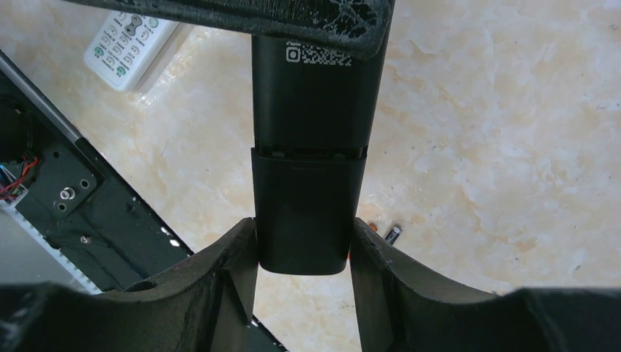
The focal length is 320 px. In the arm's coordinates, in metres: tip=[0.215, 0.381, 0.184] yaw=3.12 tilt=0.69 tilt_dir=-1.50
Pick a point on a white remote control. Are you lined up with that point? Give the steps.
White remote control: at (130, 39)
Going straight down, the gripper lands at: (302, 221)
Gap right in the picture ≈ -0.166 m
Gap up in the picture ≈ 0.116 m
Picture right, in the arm's axes = (cos(yaw), sin(yaw)) = (cos(3.12), sin(3.12)) = (-1.000, 0.022)
Picture up, in the arm's axes = (-sin(yaw), cos(yaw)) = (-0.022, -1.000)
Move = gap right × picture right + gap up × picture up = -0.166 × (-1.000, 0.022) + 0.116 × (-0.022, -1.000) = (0.163, -0.120) m
Goal = tip + move = (0.215, 0.381) + (0.163, -0.120) = (0.378, 0.261) m
Length of the move = √(0.163² + (-0.120)²) = 0.202 m
Lined up (within 0.02 m)? 0.202 ≥ 0.02, so no
